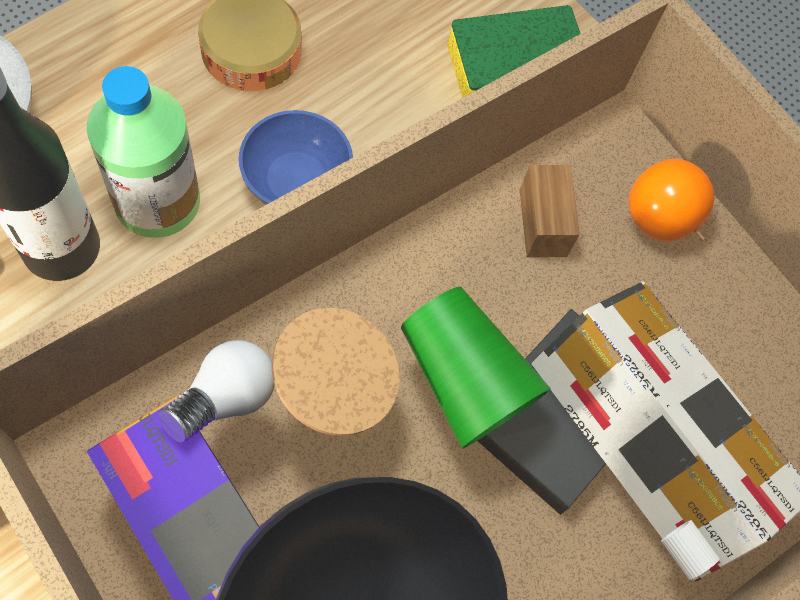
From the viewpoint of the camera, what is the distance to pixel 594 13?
2079 mm

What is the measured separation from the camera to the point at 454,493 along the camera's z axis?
741 millimetres

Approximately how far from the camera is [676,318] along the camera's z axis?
811mm

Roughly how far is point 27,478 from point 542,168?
17.42 inches

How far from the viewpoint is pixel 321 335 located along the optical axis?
0.676 meters

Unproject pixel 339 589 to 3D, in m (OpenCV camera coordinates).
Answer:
(-0.037, 0.176, 0.621)

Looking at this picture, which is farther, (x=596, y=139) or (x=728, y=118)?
(x=596, y=139)

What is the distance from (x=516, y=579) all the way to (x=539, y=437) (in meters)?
0.101

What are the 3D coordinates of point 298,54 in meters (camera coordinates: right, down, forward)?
(-0.085, -0.207, 0.858)

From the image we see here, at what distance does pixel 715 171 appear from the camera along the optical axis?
0.841 meters

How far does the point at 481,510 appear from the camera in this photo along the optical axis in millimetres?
738

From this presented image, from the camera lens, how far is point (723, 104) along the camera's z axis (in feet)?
2.590

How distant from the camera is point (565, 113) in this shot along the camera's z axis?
85.1 cm

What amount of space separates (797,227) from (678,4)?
195 millimetres

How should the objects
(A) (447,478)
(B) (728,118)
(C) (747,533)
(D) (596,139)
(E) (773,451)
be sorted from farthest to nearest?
(D) (596,139), (B) (728,118), (A) (447,478), (E) (773,451), (C) (747,533)

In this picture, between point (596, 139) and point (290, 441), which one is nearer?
point (290, 441)

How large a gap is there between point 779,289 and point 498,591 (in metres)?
0.384
